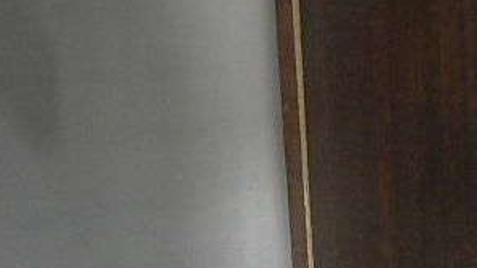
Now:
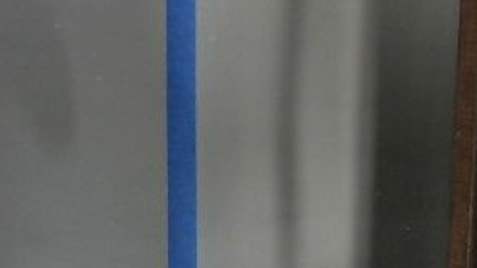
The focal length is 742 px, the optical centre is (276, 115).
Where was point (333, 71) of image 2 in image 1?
[110, 42]
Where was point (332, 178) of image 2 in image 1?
[121, 167]
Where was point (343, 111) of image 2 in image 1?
[128, 88]
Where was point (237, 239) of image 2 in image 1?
[3, 248]
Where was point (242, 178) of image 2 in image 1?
[1, 177]
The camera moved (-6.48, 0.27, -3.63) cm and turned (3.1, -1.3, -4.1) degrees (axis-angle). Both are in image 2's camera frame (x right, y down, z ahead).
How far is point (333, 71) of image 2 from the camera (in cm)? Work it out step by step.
In image 1: (110, 42)
Lens distortion: small
Corrected for the turn = (110, 42) rotated by (-3.1, 1.3, 4.1) degrees = (132, 72)
Disparity in x = 132 - 333 = -201 px
Pixels from centre = 132 - 276 = -144 px
Depth = (focal length * move right - pixels from centre * move ahead) / disparity = (742 * (-6.48) - (-144) * (-3.63)) / (-201) = (-4808.16 - 522.72) / (-201) = -5330.88 / (-201) = 26.5 cm
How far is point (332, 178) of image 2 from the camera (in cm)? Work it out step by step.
In image 1: (121, 167)
Lens distortion: small
Corrected for the turn = (121, 167) rotated by (-3.1, 1.3, 4.1) degrees = (133, 197)
Disparity in x = 133 - 332 = -199 px
Pixels from centre = 133 - 276 = -143 px
Depth = (focal length * move right - pixels from centre * move ahead) / disparity = (742 * (-6.48) - (-143) * (-3.63)) / (-199) = (-4808.16 - 519.09) / (-199) = -5327.25 / (-199) = 26.8 cm
